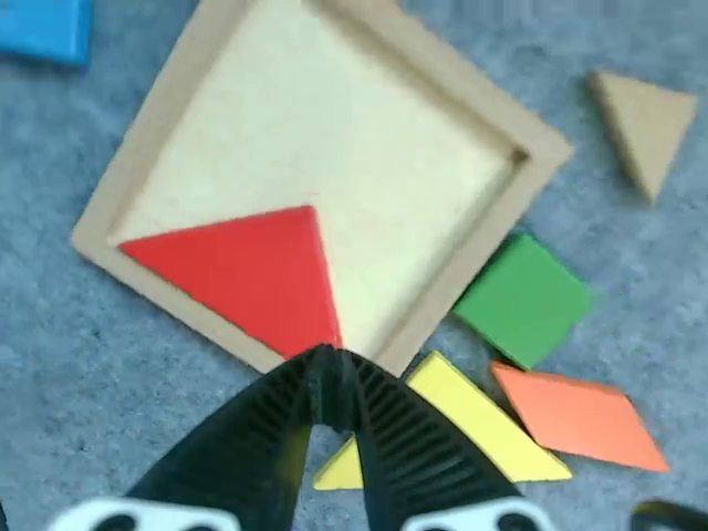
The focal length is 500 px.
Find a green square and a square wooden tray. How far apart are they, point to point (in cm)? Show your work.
Green square: at (522, 300), depth ≈ 16.6 cm
Square wooden tray: at (333, 133), depth ≈ 16.4 cm
Difference in the image plane ≈ 8.4 cm
Depth difference = 16.6 - 16.4 = 0.2 cm
Total distance = √(difference in the image plane² + depth difference²) = √(8.4² + 0.2²) = 8.4 cm
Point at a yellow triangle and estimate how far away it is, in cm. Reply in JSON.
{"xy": [476, 425], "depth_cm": 17.5}
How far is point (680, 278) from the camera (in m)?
0.172
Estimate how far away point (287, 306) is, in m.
0.169
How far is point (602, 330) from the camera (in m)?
0.176
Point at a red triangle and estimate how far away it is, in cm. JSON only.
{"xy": [256, 271], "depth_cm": 16.7}
